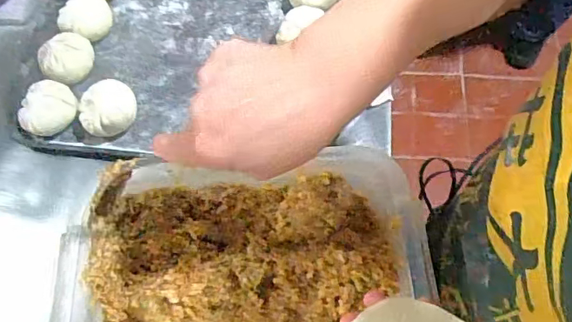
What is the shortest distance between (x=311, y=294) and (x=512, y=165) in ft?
0.67

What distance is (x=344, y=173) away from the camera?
435mm

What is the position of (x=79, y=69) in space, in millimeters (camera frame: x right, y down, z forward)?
(-261, -116, 643)

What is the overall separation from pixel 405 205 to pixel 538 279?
182 mm

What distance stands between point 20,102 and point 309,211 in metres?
0.41

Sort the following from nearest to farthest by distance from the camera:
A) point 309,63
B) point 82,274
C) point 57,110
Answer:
point 309,63 → point 82,274 → point 57,110

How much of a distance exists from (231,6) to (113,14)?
0.534ft

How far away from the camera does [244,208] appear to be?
17.88 inches

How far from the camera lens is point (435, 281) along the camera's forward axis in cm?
40.1

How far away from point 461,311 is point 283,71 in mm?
233

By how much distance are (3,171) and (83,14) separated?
22.9cm

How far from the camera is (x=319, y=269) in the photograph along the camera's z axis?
1.374 feet

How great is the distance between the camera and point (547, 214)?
0.777 ft

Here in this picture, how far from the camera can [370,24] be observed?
29.8 centimetres

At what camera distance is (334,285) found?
41.3 centimetres

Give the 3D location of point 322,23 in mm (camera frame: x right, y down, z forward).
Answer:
(22, -83, 307)

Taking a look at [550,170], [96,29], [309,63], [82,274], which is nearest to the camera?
[550,170]

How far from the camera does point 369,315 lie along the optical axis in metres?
0.32

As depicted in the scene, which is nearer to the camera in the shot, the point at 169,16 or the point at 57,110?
the point at 57,110

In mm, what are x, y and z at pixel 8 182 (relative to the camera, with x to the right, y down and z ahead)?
(-338, 26, 618)

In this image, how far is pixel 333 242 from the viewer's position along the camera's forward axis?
432 millimetres

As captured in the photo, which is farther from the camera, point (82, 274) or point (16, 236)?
point (16, 236)

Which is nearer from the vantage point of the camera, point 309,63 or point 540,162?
point 540,162
